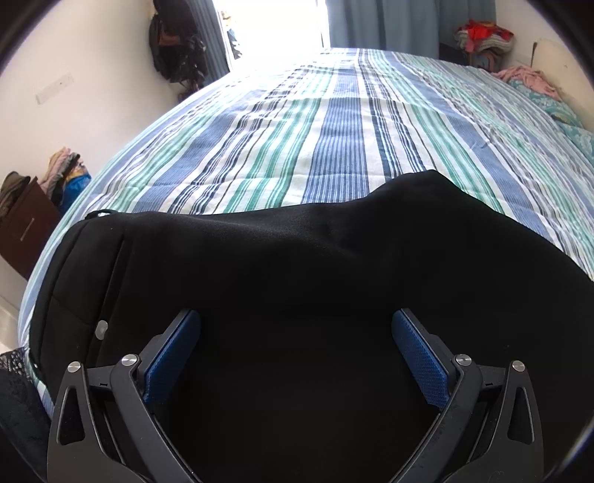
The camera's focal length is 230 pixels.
distance camera to the surface at (421, 298) ... 9.7 centimetres
striped bed (x, y) ... (334, 130)
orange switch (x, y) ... no orange switch in this image
